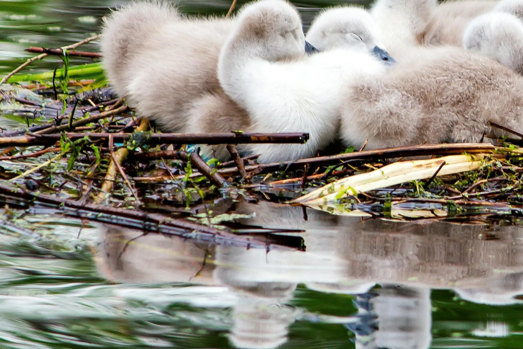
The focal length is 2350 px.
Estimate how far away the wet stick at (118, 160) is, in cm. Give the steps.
Edges: (145, 118), (96, 202)
Physical span ≈ 38.0 cm
Span in pixels = √((145 - 96)² + (202 - 118)²) = 97 px
Depth = focal length · physical span / span in pixels = 2350 · 38.0 / 97 = 920.6 cm
